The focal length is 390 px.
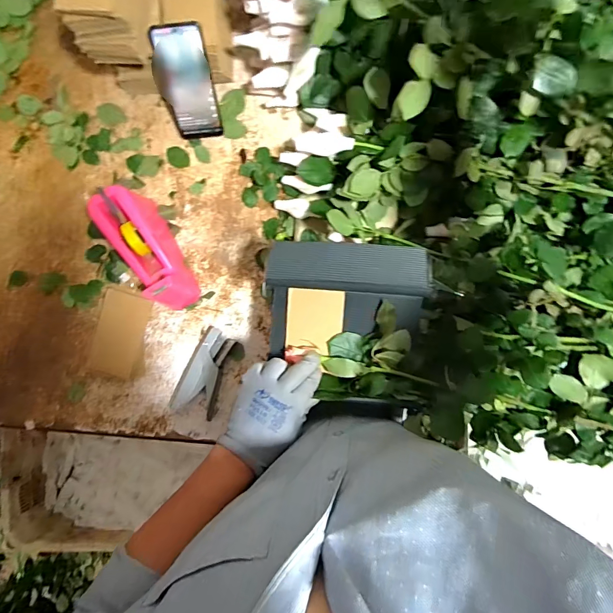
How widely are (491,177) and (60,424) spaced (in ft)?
2.698

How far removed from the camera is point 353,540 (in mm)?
263

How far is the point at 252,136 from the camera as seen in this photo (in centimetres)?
69.3

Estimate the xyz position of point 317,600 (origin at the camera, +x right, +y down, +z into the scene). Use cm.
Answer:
(0.6, 18.1, 24.0)

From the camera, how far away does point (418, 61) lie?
432mm

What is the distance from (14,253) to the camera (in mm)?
690

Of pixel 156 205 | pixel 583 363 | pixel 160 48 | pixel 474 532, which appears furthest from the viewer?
pixel 156 205

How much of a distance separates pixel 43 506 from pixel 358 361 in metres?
1.264

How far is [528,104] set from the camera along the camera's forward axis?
1.578ft

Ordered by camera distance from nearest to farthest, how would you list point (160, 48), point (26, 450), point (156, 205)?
point (160, 48) < point (156, 205) < point (26, 450)

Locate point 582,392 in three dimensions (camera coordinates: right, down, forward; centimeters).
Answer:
(36.5, 11.4, 51.5)

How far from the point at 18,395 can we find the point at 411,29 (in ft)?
2.741

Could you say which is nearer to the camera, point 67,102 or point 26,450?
point 67,102

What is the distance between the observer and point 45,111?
2.281ft

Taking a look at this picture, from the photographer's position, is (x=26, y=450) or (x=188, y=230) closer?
(x=188, y=230)

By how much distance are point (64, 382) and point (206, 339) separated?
266 mm

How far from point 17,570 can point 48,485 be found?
0.487 m

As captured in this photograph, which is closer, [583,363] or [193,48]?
[583,363]

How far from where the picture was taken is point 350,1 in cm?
47.2

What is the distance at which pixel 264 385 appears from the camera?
0.454m

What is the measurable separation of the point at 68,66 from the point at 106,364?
1.774 feet

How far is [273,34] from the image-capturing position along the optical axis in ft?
1.898

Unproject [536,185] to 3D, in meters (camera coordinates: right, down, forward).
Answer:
(0.352, -0.185, 0.594)
